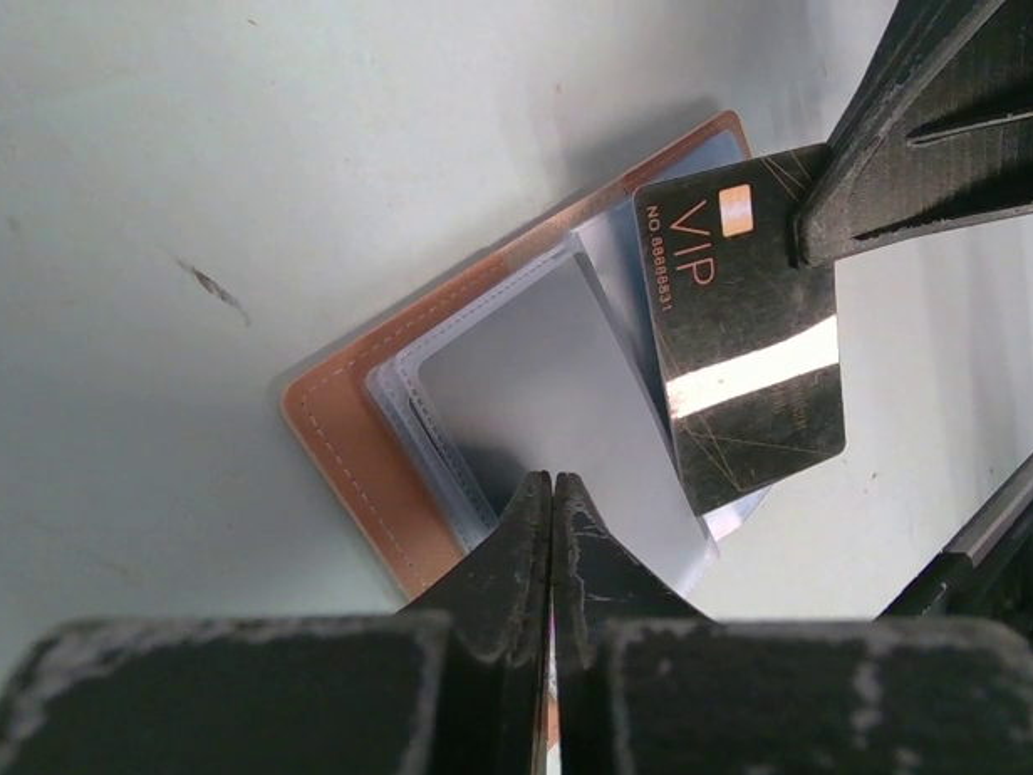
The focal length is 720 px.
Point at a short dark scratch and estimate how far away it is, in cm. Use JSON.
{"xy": [213, 289], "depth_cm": 12.3}
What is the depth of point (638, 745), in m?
0.03
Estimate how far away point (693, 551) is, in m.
0.19
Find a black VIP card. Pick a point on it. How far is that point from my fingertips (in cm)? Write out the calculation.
Where the fingertips would meet: at (552, 491), depth ≈ 14.9 cm
Black VIP card: at (743, 338), depth ≈ 18.2 cm
Ahead = object depth − fingertip depth = 18.2 − 14.9 = 3.3 cm
Right of the fingertips ≈ 4.8 cm
Down from the fingertips ≈ -3.5 cm
Distance = √(ahead² + right² + down²) = √(3.3² + 4.8² + (-3.5)²) = 6.8 cm
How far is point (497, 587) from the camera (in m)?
0.09
